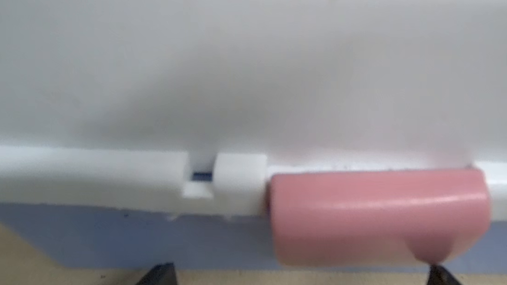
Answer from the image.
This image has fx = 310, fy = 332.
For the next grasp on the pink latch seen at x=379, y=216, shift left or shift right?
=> Right
